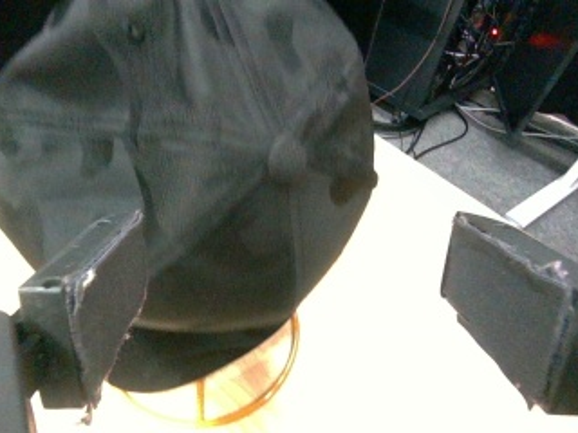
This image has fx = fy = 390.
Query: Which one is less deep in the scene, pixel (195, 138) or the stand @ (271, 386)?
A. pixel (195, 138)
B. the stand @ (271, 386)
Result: A
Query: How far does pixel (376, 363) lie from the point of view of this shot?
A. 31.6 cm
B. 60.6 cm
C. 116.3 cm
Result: A
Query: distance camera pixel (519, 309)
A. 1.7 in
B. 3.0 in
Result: B
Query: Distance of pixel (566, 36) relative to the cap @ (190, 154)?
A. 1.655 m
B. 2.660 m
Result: A
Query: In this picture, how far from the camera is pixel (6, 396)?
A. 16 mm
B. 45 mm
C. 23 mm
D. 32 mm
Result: B
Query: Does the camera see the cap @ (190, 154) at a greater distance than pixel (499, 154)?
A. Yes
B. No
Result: B
